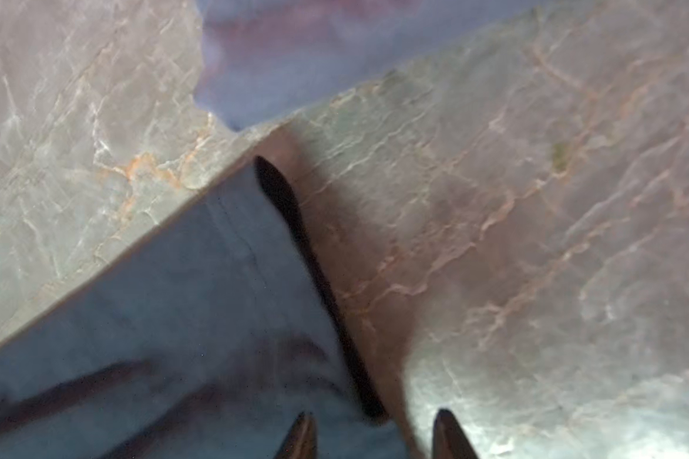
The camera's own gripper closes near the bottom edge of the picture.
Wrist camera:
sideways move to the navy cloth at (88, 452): 107 millimeters to the left
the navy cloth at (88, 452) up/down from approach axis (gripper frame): 59 millimeters down
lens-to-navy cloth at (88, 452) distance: 153 millimeters
